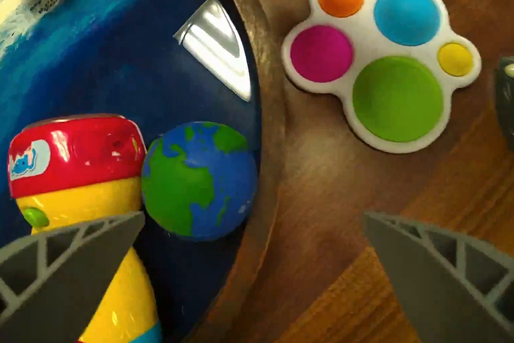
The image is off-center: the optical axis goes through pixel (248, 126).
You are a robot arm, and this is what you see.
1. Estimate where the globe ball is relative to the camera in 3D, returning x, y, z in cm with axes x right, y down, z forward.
(-2.4, 2.7, 15.1)
